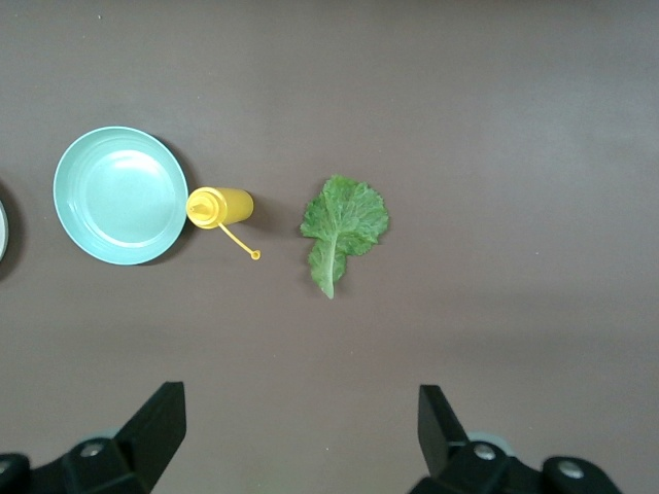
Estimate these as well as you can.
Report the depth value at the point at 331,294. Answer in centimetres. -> 57.0 cm
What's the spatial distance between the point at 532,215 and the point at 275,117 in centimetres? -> 40.0 cm
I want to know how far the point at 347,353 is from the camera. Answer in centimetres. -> 62.0 cm
